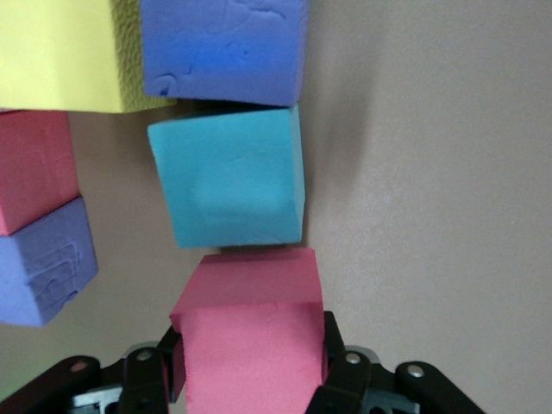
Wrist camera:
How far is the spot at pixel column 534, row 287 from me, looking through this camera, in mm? 209
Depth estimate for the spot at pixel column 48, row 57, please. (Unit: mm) 135
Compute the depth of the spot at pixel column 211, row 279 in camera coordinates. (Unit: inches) 6.0
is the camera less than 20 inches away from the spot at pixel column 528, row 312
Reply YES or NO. YES.
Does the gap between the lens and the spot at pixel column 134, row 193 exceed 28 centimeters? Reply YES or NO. NO.
